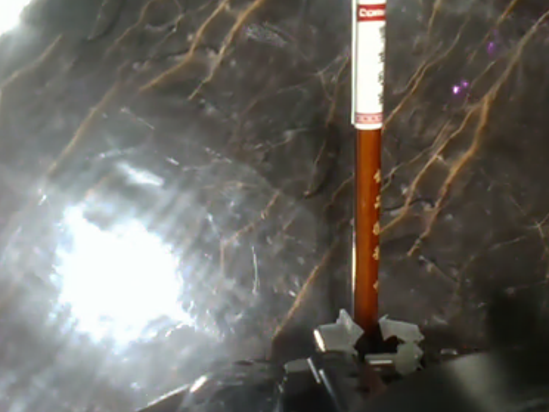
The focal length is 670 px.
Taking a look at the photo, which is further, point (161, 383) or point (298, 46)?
point (298, 46)

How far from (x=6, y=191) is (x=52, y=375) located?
9.8 cm

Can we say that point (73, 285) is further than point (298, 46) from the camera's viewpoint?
No

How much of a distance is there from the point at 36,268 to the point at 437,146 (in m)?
0.227

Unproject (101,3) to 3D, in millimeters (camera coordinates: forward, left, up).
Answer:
(370, 97, 113)

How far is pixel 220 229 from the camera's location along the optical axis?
357mm

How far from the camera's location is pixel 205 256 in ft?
1.159

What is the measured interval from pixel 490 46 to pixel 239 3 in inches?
5.82

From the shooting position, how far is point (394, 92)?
1.254ft

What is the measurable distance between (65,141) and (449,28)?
227mm

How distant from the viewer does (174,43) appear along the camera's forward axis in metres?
0.371

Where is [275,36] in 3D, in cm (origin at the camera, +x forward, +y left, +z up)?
(37.9, 0.0, 9.7)

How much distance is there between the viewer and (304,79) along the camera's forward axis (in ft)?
1.236

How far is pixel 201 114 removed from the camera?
1.201 ft

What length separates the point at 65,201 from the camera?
13.75 inches

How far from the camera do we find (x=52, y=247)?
34.4 cm

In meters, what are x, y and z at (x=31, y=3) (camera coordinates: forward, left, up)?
(0.365, 0.134, 0.112)

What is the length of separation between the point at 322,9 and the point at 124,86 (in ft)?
0.399

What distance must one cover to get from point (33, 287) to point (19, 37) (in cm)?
13.6

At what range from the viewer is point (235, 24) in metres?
0.377

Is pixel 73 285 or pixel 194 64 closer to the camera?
pixel 73 285
